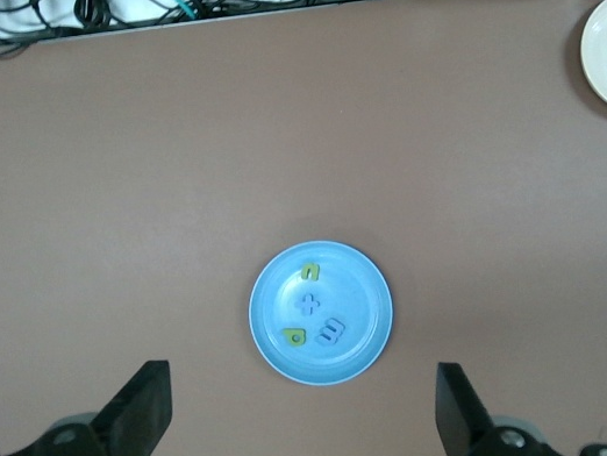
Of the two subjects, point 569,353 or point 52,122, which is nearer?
point 569,353

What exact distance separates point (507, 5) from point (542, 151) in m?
0.236

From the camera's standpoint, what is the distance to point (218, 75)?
0.682m

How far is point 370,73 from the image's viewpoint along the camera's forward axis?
26.46 inches

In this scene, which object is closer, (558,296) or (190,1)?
(558,296)

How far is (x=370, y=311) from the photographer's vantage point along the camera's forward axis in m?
0.645

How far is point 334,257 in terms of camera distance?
648mm

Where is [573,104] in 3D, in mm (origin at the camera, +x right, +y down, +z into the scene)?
(413, -189, 656)

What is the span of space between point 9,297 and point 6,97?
0.975ft

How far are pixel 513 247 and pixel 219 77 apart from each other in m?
0.507

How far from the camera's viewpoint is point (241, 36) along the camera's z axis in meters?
0.684

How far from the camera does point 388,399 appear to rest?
642mm

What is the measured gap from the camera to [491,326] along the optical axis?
64.1cm

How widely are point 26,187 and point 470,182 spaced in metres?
0.657

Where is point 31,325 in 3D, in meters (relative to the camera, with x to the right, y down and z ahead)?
(-0.389, 0.139, 0.671)

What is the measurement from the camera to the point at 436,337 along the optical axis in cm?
64.3

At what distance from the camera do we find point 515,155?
65.5cm

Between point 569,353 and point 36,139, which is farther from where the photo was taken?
point 36,139

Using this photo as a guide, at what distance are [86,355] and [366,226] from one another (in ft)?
1.454

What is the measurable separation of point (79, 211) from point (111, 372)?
23.8 cm

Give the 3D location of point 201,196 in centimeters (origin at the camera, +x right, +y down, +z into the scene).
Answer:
(-14.8, -4.7, 67.2)
